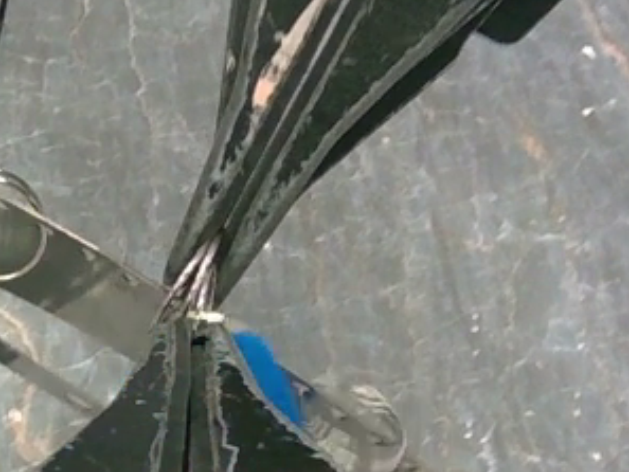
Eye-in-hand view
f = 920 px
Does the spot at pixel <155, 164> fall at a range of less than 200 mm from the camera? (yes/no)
no

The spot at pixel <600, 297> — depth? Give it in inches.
around 22.9 in

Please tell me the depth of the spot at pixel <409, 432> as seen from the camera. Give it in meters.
around 0.499 m

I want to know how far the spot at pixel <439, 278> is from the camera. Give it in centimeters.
around 53.9 cm

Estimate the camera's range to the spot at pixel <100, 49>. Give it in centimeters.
around 49.5 cm

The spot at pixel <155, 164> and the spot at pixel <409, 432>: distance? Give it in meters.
around 0.198 m

